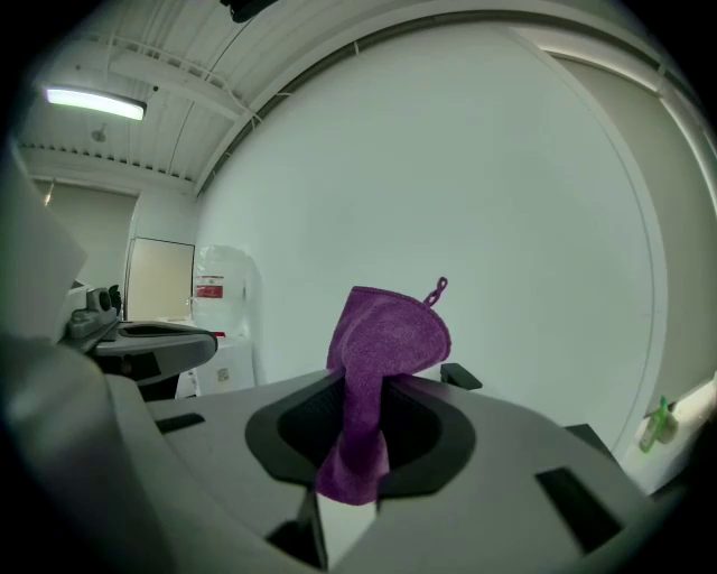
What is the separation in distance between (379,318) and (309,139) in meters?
1.00

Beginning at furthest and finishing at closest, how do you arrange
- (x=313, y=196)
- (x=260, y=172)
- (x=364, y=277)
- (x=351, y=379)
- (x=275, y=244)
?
(x=260, y=172), (x=275, y=244), (x=313, y=196), (x=364, y=277), (x=351, y=379)

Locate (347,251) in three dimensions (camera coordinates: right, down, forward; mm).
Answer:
(-40, -109, 525)

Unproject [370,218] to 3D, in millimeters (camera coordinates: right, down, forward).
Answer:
(29, -208, 494)

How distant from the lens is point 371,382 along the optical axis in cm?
9.3

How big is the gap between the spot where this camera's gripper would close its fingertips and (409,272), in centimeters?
36.1

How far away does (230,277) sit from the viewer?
73.8 centimetres

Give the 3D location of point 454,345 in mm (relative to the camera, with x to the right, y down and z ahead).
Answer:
(225, 143, 365)

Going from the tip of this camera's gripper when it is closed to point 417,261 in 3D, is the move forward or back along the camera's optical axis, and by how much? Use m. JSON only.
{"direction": "forward", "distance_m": 0.315}

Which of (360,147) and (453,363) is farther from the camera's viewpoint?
(360,147)

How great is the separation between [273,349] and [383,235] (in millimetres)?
670

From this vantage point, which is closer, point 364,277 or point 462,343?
point 462,343

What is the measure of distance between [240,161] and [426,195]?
1802 millimetres

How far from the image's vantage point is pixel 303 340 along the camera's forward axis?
0.60 m

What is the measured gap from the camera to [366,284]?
48.5cm

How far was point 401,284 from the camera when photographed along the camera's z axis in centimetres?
43.8

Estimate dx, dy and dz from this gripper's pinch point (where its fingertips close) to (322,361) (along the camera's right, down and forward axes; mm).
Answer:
(-126, 207, 443)

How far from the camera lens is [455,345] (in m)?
0.36

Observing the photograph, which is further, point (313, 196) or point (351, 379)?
point (313, 196)

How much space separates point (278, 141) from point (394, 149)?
0.91 meters

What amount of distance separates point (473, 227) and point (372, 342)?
1.352 ft

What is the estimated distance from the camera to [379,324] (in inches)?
4.12

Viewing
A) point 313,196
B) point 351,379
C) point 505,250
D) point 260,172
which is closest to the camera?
point 351,379

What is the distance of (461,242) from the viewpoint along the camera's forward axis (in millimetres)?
372

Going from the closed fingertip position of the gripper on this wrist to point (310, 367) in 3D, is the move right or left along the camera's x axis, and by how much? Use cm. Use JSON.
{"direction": "left", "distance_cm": 17.6}

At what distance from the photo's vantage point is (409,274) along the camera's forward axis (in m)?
0.43

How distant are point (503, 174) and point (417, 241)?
0.30 meters
